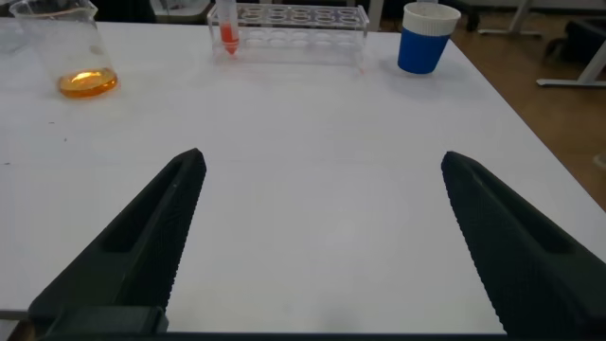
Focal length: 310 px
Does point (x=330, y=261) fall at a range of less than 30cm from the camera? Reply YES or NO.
YES.
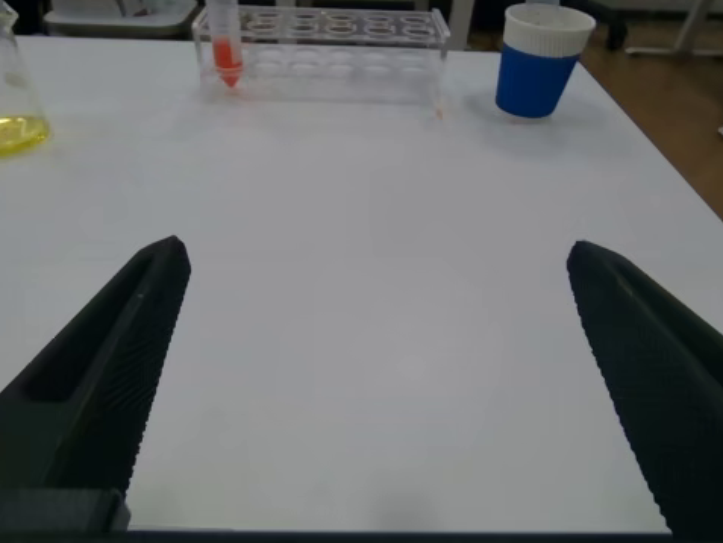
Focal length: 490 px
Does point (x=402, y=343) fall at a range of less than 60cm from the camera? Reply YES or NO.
YES.
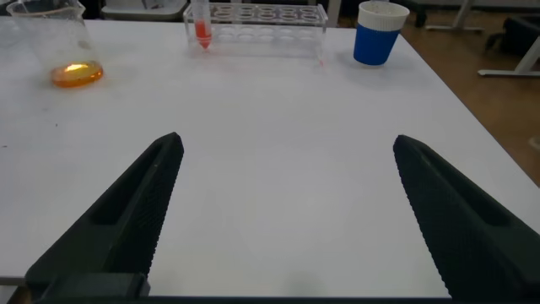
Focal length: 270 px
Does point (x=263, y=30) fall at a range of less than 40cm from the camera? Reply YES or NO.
NO.
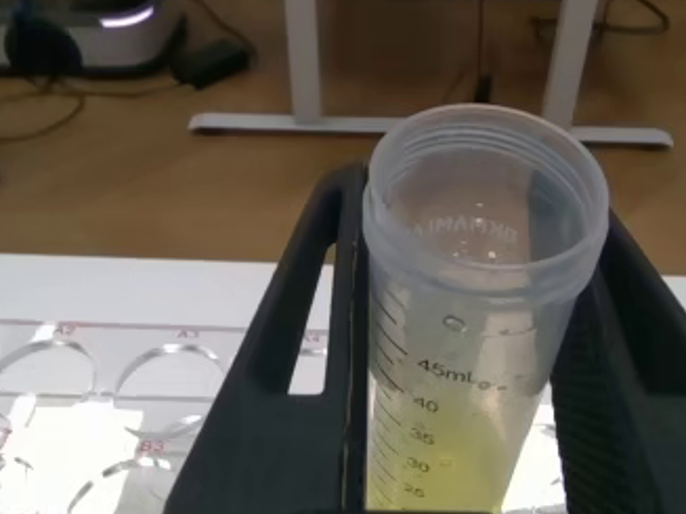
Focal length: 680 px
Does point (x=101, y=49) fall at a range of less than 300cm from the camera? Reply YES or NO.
YES.
